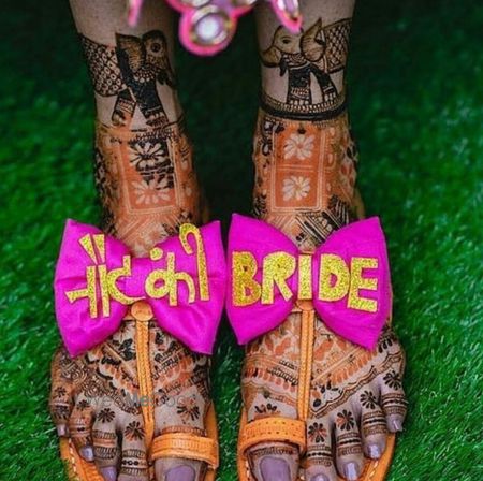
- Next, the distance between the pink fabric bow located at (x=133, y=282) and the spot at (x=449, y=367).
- Looks like 19.9 cm.
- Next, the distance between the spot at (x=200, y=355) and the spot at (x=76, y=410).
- Looks like 7.9 cm.
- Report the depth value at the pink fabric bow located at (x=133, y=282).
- That's 97.2 cm.
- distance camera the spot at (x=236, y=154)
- Depth: 118.6 cm.
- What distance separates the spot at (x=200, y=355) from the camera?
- It's about 99.0 cm away.
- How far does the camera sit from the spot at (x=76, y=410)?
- I'd estimate 97.6 cm.
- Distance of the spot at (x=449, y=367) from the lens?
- I'd say 101.2 cm.
